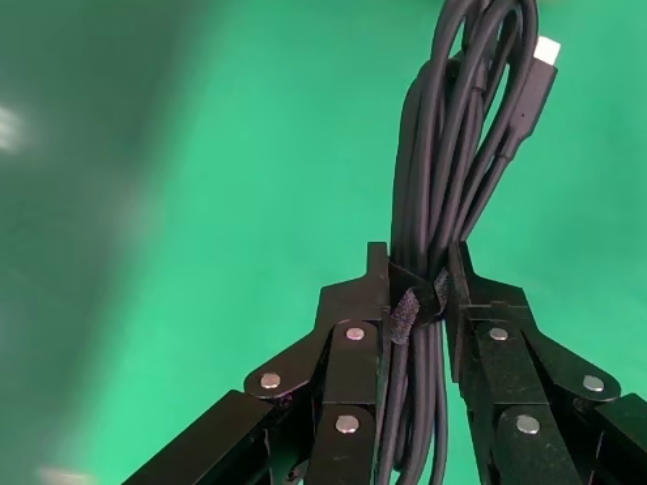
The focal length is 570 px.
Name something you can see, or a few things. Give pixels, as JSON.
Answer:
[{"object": "data cable", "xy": [459, 139]}]

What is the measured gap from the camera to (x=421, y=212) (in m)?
0.153

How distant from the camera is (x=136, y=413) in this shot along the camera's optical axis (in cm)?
43.7

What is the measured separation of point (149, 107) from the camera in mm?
406

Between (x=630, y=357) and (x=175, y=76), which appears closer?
(x=630, y=357)

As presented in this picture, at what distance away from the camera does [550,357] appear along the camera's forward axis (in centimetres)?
11.0

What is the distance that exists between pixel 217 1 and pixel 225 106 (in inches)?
2.62

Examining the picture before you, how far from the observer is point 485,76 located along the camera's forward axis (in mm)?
148

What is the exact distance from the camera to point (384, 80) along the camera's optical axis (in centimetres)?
33.0

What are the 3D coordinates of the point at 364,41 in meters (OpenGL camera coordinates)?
(0.025, 0.118, -0.334)

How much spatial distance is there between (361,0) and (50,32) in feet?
0.814

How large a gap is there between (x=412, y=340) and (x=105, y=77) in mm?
350

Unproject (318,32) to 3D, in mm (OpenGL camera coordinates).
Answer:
(-2, 127, -346)

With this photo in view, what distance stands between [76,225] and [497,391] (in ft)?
1.345

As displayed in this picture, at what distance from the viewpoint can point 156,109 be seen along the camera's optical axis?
0.404m

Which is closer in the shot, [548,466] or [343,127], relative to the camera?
[548,466]

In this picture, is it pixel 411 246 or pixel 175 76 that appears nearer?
pixel 411 246

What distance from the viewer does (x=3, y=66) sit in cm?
46.8
